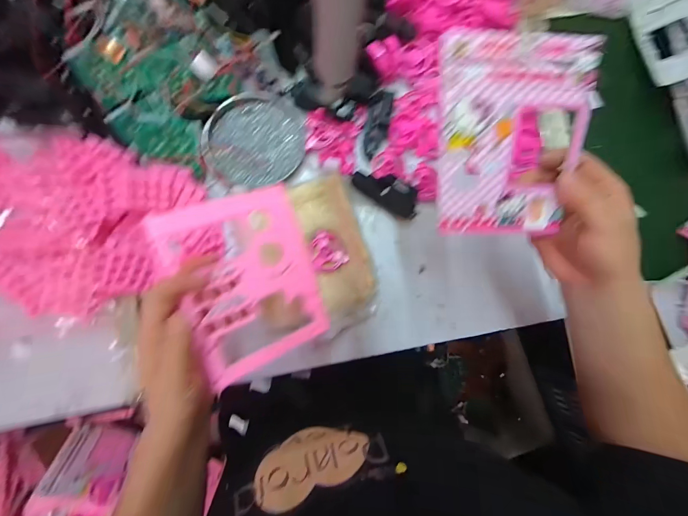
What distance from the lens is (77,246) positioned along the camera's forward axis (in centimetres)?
34.7

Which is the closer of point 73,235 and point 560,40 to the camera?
point 560,40

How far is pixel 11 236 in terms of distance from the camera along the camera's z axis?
0.369 metres

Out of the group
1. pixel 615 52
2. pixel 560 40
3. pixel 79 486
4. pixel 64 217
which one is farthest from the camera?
pixel 79 486

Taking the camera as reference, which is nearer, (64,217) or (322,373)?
(64,217)

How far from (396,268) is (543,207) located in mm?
214

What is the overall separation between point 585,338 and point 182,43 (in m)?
0.573

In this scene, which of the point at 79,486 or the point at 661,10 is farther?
the point at 79,486

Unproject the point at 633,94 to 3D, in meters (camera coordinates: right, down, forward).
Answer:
(0.458, -0.259, 0.487)

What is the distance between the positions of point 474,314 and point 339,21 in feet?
1.241

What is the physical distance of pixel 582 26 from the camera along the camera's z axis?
0.516 metres

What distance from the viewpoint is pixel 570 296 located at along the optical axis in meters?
0.297

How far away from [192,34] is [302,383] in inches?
19.48

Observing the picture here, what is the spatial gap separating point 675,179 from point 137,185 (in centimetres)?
76.9

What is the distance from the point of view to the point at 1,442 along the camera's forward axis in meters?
0.584

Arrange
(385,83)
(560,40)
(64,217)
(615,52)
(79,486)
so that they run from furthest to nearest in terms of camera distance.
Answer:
(79,486), (615,52), (385,83), (64,217), (560,40)

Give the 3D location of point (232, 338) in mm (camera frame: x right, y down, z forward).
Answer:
(-150, 108, 410)

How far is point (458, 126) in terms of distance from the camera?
0.227m

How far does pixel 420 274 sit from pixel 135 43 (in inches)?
18.83

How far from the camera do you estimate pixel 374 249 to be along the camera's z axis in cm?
44.0

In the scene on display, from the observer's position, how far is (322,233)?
41.7 centimetres

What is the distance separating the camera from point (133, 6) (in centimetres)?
37.4

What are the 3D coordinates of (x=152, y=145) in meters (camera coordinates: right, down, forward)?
(-0.247, -0.145, 0.395)
